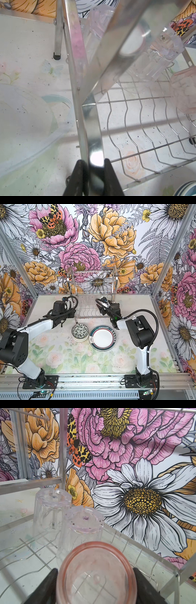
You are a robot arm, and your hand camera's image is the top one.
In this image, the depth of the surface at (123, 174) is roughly 22.8 cm.
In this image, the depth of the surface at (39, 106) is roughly 21.9 cm.
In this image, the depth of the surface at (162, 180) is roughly 25.1 cm.
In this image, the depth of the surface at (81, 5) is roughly 32.2 cm.
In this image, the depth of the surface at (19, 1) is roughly 28.4 cm.
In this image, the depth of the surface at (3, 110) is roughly 19.6 cm.
